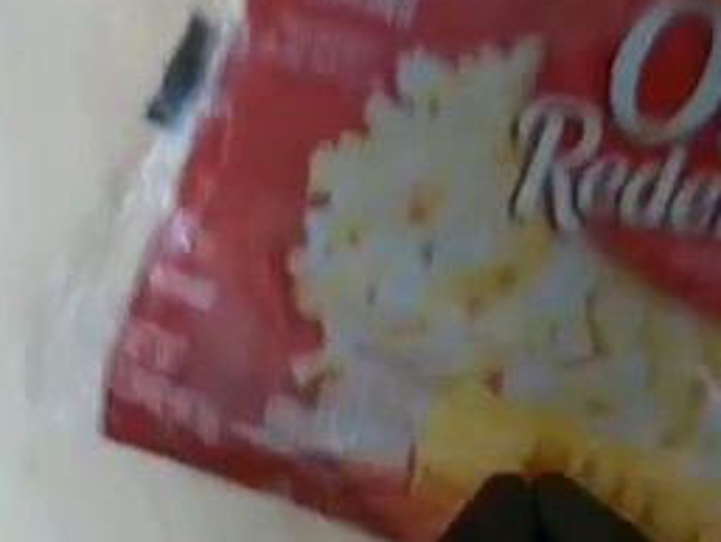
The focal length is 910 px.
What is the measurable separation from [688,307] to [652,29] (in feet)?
0.103

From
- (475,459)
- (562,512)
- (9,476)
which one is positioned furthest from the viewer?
(9,476)

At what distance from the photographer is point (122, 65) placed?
16.8 cm

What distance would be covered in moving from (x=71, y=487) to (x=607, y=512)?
0.097 metres

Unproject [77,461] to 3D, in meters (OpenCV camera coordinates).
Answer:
(-0.047, 0.032, 0.153)

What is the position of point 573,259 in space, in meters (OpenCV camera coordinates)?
(0.025, -0.001, 0.107)

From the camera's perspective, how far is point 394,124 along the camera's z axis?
11.3cm

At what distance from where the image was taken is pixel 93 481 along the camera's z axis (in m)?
0.151

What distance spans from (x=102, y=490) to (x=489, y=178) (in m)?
0.084

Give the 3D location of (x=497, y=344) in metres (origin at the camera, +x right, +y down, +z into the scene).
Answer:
(0.017, 0.009, 0.109)

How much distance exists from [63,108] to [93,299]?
37mm

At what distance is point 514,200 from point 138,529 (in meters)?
0.082

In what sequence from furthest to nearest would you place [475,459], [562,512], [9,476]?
[9,476] → [475,459] → [562,512]

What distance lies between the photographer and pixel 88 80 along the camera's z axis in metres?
0.171

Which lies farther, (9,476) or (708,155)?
(9,476)

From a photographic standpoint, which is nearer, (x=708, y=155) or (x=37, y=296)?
(x=708, y=155)

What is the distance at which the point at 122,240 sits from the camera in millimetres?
159

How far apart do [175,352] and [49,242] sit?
56mm

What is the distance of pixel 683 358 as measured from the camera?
4.05 inches

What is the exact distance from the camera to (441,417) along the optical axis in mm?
111

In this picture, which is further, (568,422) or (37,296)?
(37,296)

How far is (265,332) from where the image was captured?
0.118 m

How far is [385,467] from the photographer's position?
0.370ft
